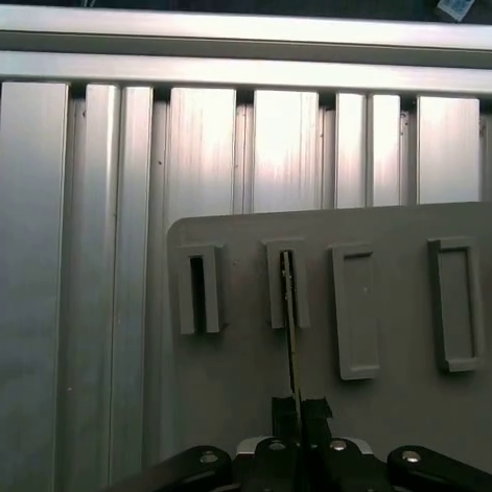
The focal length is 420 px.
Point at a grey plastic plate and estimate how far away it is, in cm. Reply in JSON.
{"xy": [423, 352], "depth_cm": 18.9}
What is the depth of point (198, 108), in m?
0.198
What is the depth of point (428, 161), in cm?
20.1
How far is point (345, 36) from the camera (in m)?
0.200
